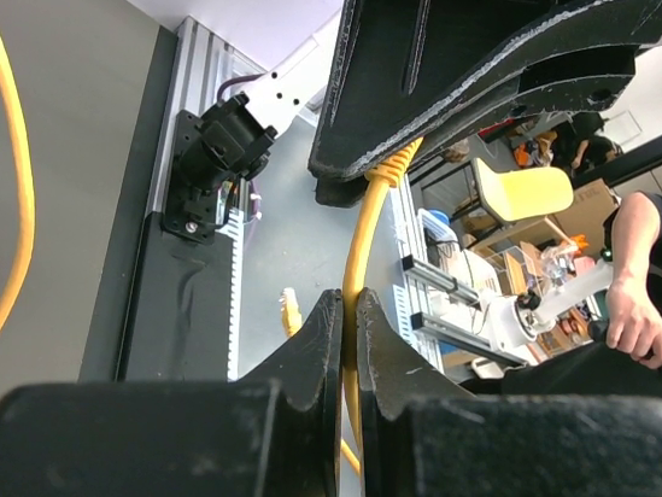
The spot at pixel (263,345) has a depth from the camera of 23.6 in.
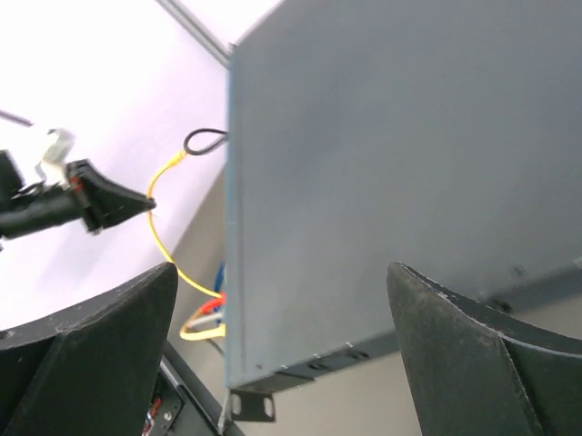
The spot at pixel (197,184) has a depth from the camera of 40.3 in.
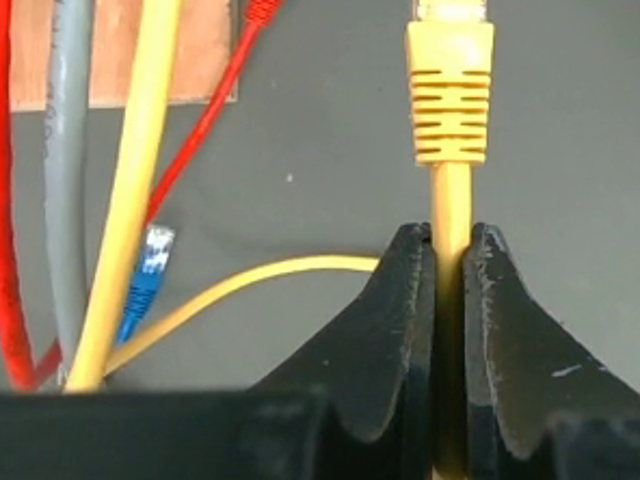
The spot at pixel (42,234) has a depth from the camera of 16.4 in.
